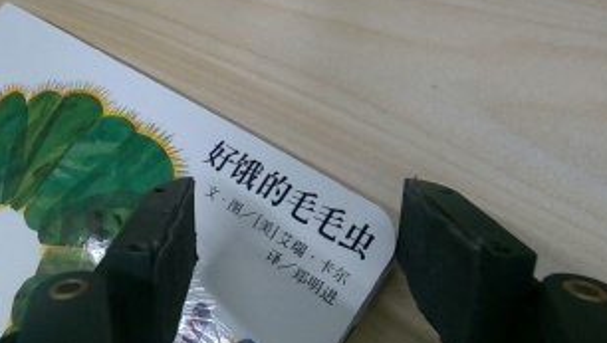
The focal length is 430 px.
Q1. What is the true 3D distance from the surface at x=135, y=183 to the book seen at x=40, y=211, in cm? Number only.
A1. 3.2

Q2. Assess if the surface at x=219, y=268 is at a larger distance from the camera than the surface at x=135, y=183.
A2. No

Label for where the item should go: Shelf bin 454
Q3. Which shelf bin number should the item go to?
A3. bin 454

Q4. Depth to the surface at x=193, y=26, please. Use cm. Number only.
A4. 16.0

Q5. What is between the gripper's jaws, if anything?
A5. the corner of a book

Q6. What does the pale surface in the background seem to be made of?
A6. wood or wood-look laminate

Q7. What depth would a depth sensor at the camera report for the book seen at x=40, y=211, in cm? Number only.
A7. 12.8

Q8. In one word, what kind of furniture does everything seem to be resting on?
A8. table

